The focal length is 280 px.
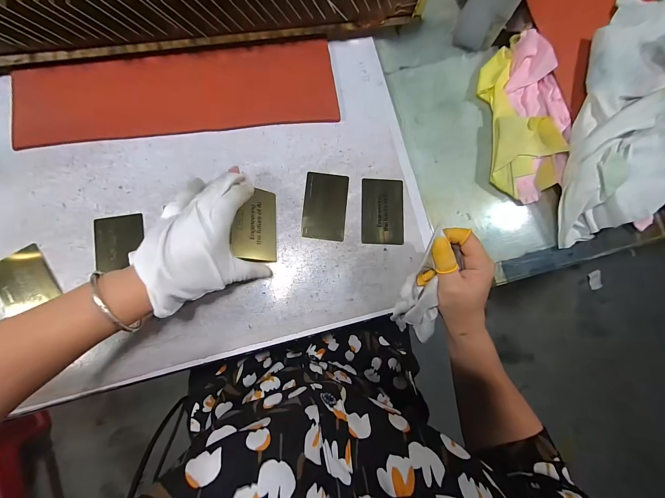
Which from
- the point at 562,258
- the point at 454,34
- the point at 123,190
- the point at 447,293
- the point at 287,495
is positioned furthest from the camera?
the point at 454,34

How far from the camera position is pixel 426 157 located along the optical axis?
0.379m

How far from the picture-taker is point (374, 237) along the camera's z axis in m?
0.347

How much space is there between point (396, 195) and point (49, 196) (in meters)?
0.412

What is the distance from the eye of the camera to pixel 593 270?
47.74 inches

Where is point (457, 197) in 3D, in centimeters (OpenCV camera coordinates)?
(16.8, -7.0, 37.6)

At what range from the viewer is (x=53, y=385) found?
29.4 cm

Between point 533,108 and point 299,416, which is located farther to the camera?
point 533,108

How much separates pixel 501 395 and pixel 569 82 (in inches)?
16.45

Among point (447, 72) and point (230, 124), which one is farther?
point (447, 72)

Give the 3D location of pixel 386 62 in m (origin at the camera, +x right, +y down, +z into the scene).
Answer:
(0.077, -0.267, 0.402)

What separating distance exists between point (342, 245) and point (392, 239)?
64 millimetres

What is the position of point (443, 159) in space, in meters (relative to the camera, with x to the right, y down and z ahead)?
(0.150, -0.121, 0.381)

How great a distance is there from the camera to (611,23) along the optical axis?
0.395m

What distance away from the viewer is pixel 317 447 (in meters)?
0.177

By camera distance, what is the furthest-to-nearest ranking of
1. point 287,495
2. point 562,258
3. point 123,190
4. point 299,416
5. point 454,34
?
1. point 454,34
2. point 562,258
3. point 123,190
4. point 299,416
5. point 287,495

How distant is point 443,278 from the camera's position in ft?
0.950

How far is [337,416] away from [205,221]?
7.92 inches

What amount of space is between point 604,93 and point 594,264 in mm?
1196

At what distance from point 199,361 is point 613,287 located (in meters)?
1.564

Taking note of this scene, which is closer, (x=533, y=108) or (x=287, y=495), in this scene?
(x=287, y=495)

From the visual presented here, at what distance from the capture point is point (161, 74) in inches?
13.97

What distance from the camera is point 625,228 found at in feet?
1.262
